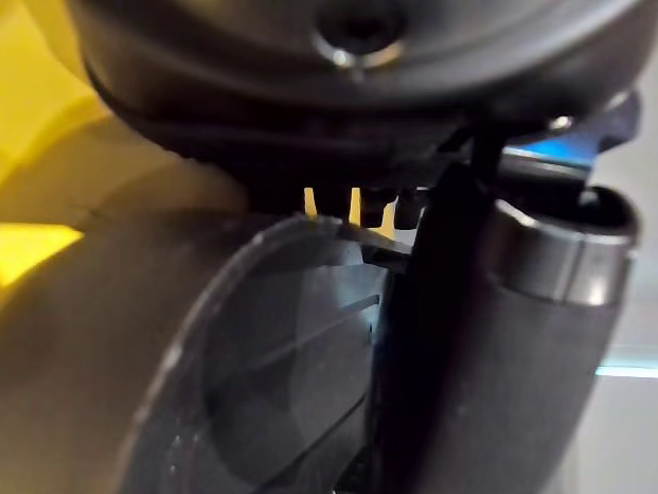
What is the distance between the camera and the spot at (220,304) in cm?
Somewhere near 5.2cm.
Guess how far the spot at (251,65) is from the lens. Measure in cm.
4.6cm, roughly.
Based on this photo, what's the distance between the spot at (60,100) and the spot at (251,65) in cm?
4.7cm
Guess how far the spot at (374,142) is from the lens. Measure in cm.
4.9cm, roughly.
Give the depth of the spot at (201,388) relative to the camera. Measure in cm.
About 5.6cm from the camera.
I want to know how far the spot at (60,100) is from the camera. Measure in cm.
About 6.7cm.
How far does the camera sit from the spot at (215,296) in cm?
I'd say 5.0cm.
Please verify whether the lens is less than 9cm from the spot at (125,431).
yes
